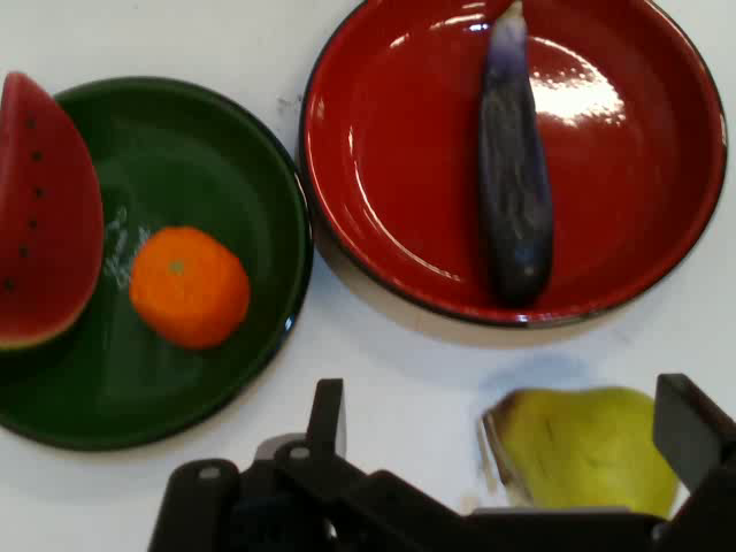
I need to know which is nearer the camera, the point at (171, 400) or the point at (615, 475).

the point at (615, 475)

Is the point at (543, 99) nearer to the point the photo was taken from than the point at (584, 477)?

nope

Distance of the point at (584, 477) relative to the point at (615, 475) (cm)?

1.3 cm

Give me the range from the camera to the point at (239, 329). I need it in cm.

40.7 cm

